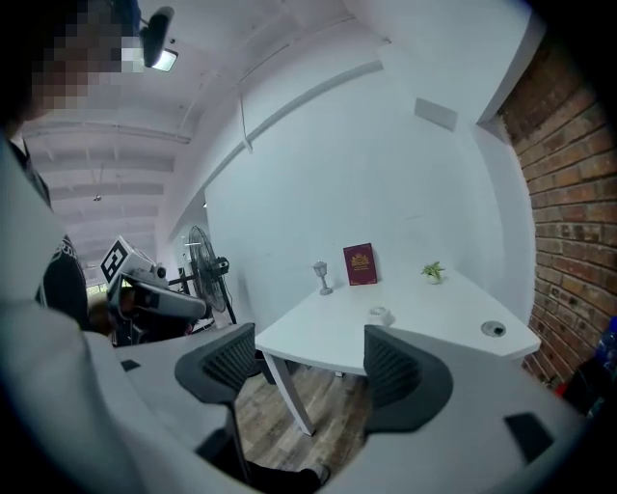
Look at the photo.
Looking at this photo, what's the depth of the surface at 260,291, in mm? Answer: Its depth is about 1240 millimeters.
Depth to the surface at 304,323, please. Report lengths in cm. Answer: About 51.5 centimeters from the camera.
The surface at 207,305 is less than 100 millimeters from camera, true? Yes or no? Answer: no
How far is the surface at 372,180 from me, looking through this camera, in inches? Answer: It's about 28.0 inches away.
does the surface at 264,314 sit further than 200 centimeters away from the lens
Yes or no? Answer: no
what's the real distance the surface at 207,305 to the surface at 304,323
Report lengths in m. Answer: roughly 0.420 meters
